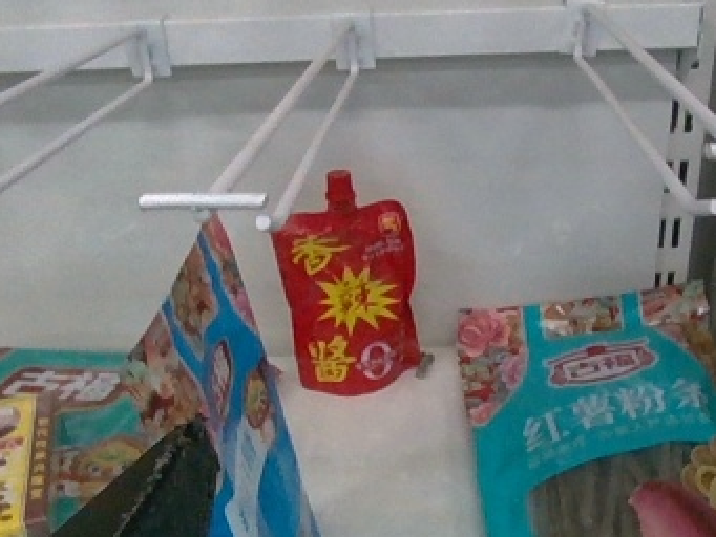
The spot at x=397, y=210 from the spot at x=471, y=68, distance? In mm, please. Straight line: 111 millimeters.
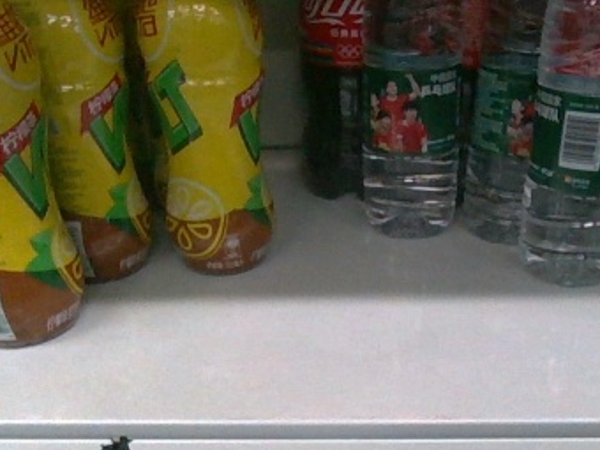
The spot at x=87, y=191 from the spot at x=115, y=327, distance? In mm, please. Straight line: 80 millimeters.
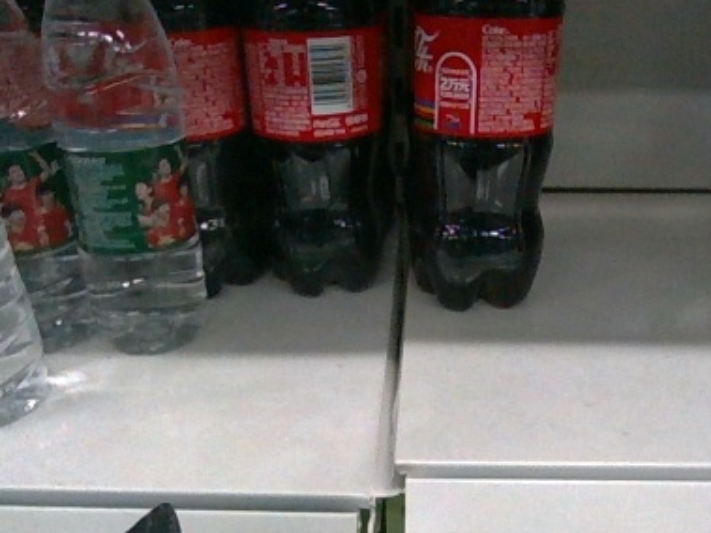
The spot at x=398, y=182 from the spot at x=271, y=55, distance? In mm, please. Straight line: 150 millimeters.
